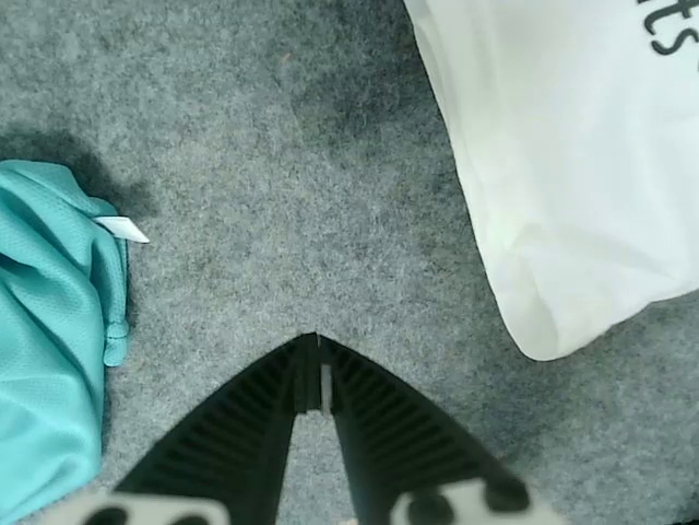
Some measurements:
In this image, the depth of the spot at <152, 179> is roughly 17.3 cm.
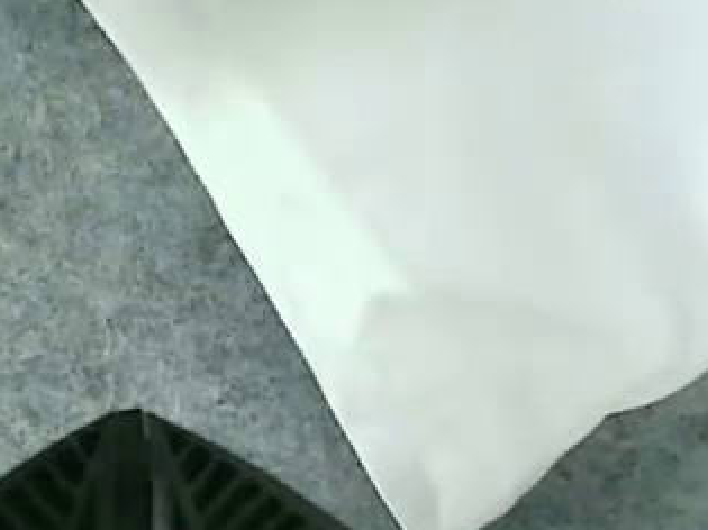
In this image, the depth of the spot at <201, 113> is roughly 18.8 cm.
